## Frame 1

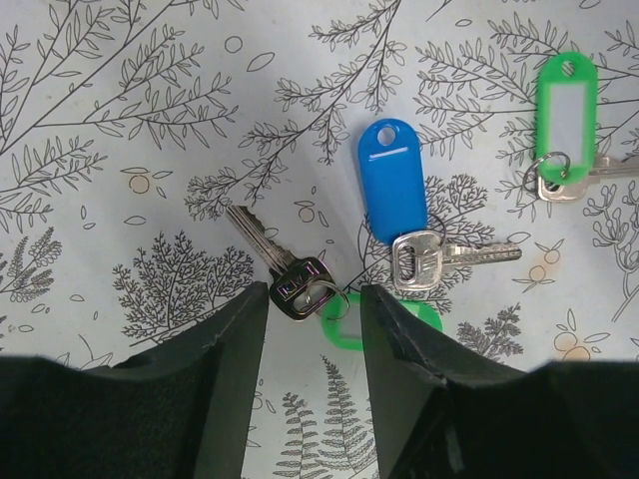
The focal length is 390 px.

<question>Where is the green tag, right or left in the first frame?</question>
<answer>Right.</answer>
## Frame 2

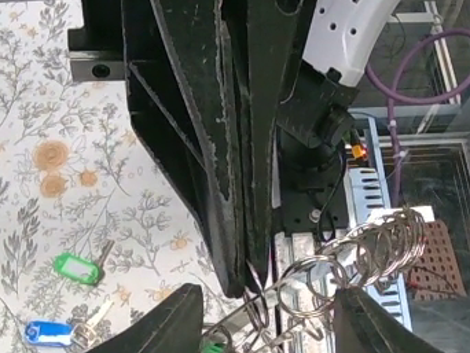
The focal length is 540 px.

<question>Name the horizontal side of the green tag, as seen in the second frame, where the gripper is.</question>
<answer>Right.</answer>
